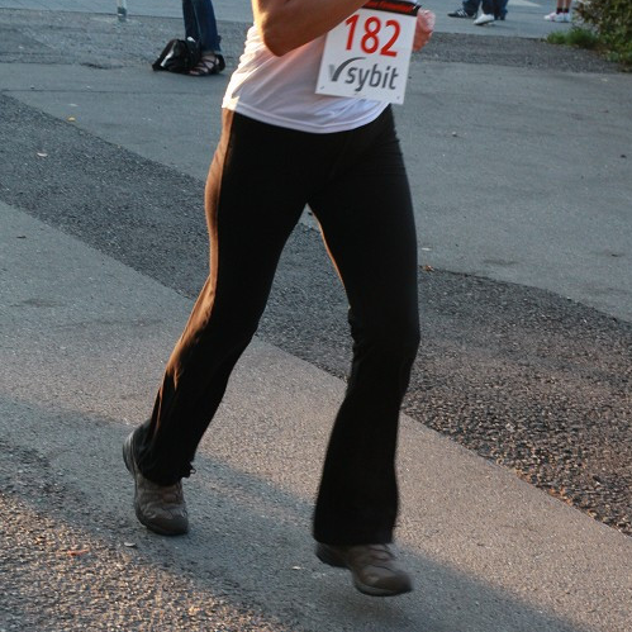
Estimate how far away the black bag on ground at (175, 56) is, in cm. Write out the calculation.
Edges: (152, 63), (197, 63)
True size ≈ 35.2 cm
Size in pixels = 197 - 152 = 45 px
Focal length ≈ 1490 px
Distance from the camera = focal length · true size / size in pixels = 1490 · 35.2 / 45 = 1165.5 cm
